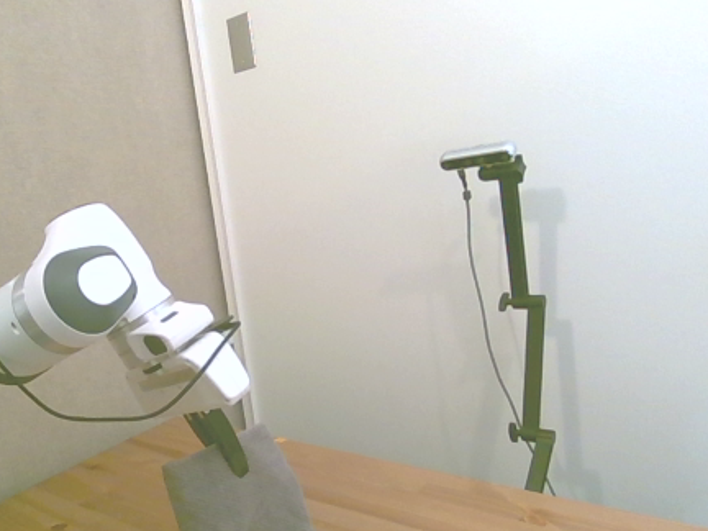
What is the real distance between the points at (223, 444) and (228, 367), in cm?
12.2
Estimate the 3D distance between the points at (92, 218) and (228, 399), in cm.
23.3
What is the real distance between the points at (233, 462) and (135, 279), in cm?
24.5
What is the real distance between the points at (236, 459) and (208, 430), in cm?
4.9
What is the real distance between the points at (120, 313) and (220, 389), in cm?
12.5
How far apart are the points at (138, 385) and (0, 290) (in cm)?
21.3
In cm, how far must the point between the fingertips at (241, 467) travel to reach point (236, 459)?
1.9
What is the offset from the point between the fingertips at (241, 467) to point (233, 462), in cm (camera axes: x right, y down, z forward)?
-0.9, -0.9, -1.7
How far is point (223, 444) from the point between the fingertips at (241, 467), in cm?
4.5
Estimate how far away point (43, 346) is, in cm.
62.6
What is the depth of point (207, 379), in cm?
67.5
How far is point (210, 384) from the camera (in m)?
0.676
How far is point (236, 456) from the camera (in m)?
0.764
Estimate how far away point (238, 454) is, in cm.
76.5
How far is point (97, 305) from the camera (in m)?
0.608
